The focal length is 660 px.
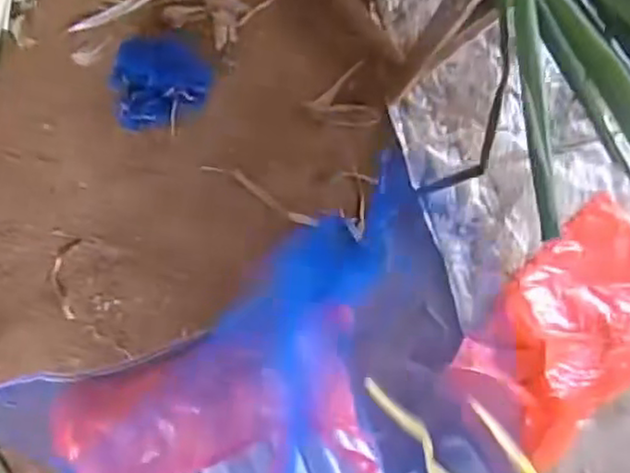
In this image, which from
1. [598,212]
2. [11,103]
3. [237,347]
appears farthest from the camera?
[598,212]

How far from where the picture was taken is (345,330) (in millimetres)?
621

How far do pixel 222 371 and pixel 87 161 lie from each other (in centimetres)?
47.0

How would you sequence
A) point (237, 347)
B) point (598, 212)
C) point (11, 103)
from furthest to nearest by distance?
point (598, 212)
point (11, 103)
point (237, 347)

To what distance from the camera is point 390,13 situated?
3.181ft

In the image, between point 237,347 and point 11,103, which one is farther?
point 11,103

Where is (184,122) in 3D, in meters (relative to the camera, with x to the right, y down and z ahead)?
(-0.183, -0.159, 0.905)

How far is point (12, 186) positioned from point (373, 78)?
1.749 ft

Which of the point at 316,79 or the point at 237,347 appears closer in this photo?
the point at 237,347

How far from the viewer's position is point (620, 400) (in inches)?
37.57

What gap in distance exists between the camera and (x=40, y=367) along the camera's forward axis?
862mm

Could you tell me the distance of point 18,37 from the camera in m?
0.892

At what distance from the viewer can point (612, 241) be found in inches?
38.49

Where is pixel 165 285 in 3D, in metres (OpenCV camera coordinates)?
(-0.209, 0.069, 0.911)

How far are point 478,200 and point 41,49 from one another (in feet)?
2.161

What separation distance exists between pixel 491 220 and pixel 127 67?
558 mm

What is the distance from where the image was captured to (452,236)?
0.957 m

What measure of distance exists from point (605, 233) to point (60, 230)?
78.0cm

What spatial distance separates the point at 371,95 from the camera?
0.952 m

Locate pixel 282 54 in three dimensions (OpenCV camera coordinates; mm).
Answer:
(-48, -265, 949)

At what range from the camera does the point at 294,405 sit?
21.50 inches

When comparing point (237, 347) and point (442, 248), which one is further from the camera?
point (442, 248)

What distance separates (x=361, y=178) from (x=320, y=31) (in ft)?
0.737
